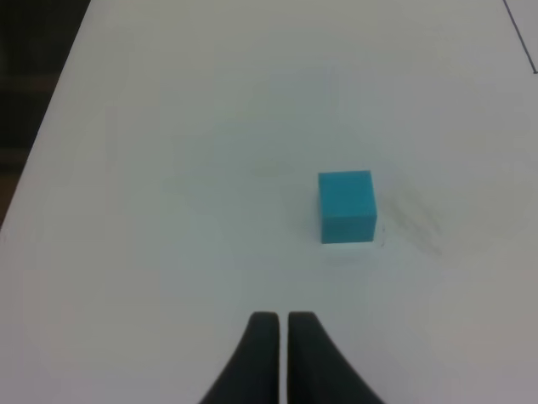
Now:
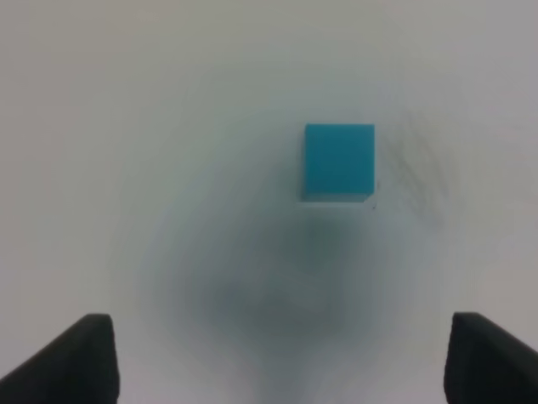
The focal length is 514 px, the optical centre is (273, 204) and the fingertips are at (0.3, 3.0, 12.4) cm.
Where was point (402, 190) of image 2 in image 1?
[403, 232]
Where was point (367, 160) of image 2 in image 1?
[369, 192]
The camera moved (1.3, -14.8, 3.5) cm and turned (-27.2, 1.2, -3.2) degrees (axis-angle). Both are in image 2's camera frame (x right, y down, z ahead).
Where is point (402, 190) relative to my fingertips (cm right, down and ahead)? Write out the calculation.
Match in image 1: (403, 232)
Lens distortion: small
Without the rotation = (403, 232) rotated by (27.2, -1.2, 3.2) degrees = (408, -17)
Parallax in y = -17 − 190 = -207 px
Pixels from centre = -17 − 204 = -221 px
Depth = (focal length × move down − pixels from centre × move ahead) / parallax = (514 × (-14.8) − (-221) × 3.5) / (-207) = (-7607.2 − (-773.5)) / (-207) = -6833.7 / (-207) = 33.0 cm
Right of the camera = (x − centre x) × depth / focal length = (402 − 273) × 33.0 / 514 = 8.3 cm
Down from the camera = (y − centre y) × depth / focal length = (190 − 204) × 33.0 / 514 = -0.9 cm
From the fingertips = (right, down, depth) − fingertips = (8.3, -0.9, 33.0) − (0.3, 3.0, 12.4) = (8.0, -3.9, 20.6) cm
Between the fingers? no
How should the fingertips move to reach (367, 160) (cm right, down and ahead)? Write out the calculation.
Match in image 1: (369, 192)
Lens distortion: small
Without the rotation = (369, 192) rotated by (27.2, -1.2, 3.2) degrees = (378, -68)
Parallax in y = -68 − 160 = -228 px
Pixels from centre = -68 − 204 = -272 px
Depth = (focal length × move down − pixels from centre × move ahead) / parallax = (514 × (-14.8) − (-272) × 3.5) / (-228) = (-7607.2 − (-952)) / (-228) = -6655.2 / (-228) = 29.2 cm
Right of the camera = (x − centre x) × depth / focal length = (367 − 273) × 29.2 / 514 = 5.3 cm
Down from the camera = (y − centre y) × depth / focal length = (160 − 204) × 29.2 / 514 = -2.5 cm
From the fingertips = (right, down, depth) − fingertips = (5.3, -2.5, 29.2) − (0.3, 3.0, 12.4) = (5.0, -5.5, 16.8) cm
Between the fingers? no
